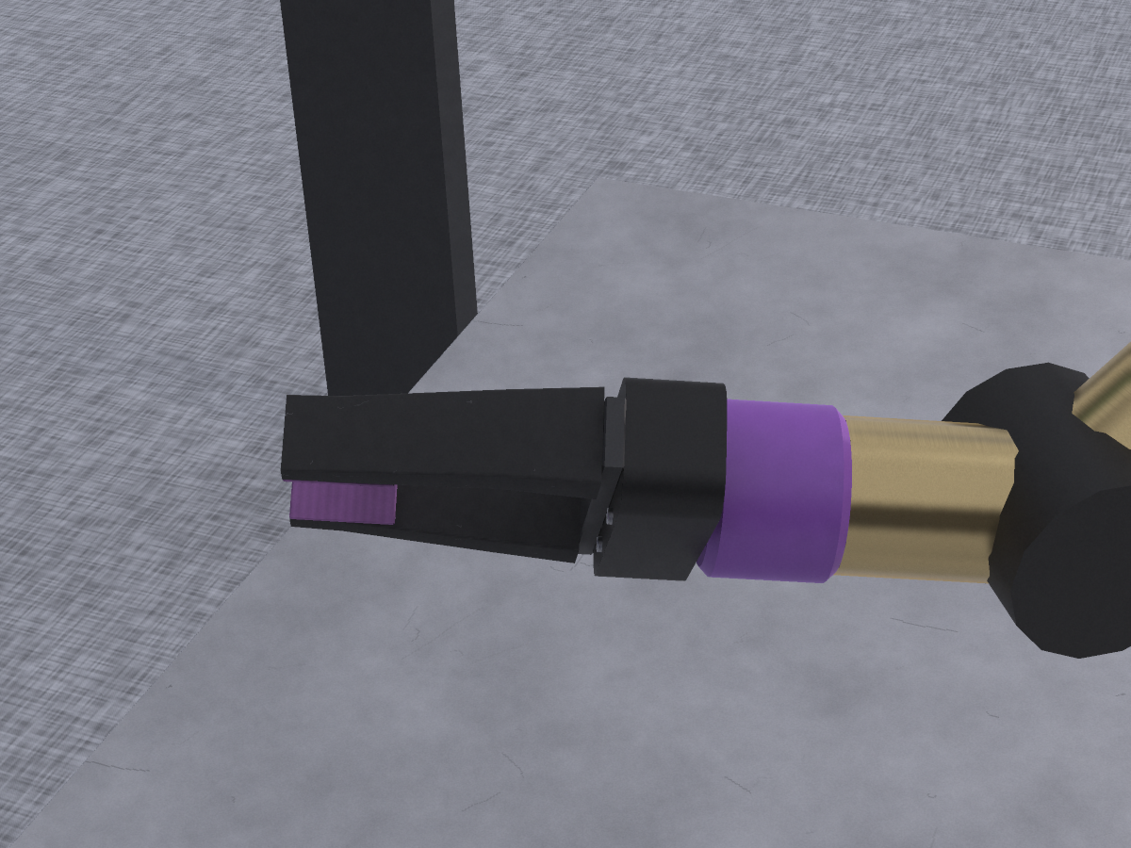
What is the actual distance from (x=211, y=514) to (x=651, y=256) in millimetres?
1037

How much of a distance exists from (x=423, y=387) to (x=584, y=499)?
0.489 meters

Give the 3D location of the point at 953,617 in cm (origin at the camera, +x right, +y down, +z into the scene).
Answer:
(17.3, 8.6, 96.9)

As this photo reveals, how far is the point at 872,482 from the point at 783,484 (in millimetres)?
27

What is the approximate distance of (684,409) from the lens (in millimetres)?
612

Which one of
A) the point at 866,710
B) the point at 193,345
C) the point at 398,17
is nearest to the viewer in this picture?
the point at 866,710

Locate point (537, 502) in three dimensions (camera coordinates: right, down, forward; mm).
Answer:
(-9, 25, 684)

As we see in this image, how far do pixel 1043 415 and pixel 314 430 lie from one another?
0.217 m

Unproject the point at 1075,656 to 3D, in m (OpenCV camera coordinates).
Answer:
(0.153, 0.069, 0.651)

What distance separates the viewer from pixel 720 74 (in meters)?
3.017

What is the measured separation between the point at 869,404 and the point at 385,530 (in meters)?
0.491

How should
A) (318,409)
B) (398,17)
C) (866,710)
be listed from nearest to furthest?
(318,409)
(866,710)
(398,17)

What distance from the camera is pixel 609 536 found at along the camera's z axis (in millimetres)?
641

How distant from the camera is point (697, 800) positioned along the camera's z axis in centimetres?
87.9

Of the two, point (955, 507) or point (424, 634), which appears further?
point (424, 634)

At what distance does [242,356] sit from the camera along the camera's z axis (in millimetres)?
2444

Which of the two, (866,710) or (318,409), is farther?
(866,710)

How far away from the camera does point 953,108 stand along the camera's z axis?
9.504 ft

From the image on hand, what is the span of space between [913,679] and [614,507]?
347mm

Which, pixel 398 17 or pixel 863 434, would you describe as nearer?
pixel 863 434

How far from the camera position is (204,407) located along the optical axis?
92.88 inches

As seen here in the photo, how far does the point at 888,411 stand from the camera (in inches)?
43.71

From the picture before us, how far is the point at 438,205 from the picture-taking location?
2051mm
